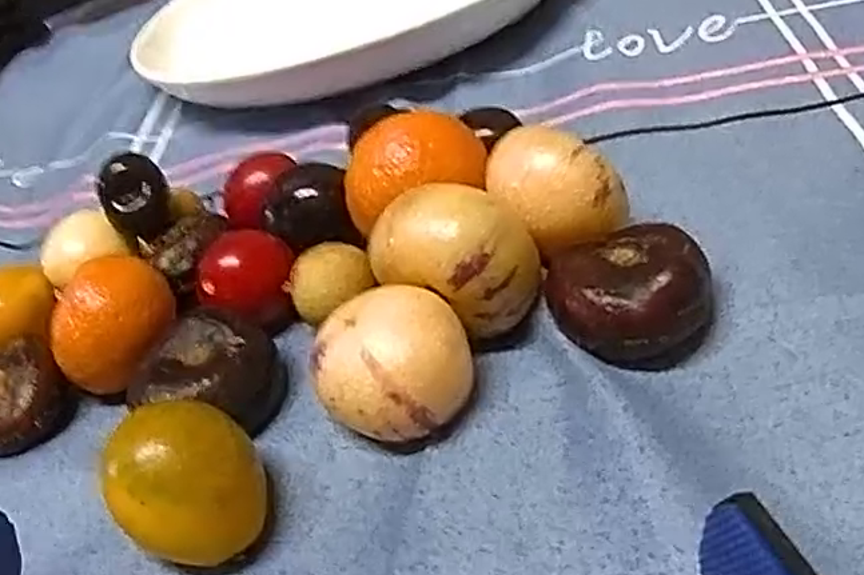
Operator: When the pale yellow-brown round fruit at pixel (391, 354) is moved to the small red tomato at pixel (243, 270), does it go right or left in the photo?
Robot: Left.
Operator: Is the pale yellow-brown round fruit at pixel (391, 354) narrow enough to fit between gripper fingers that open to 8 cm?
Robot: Yes.
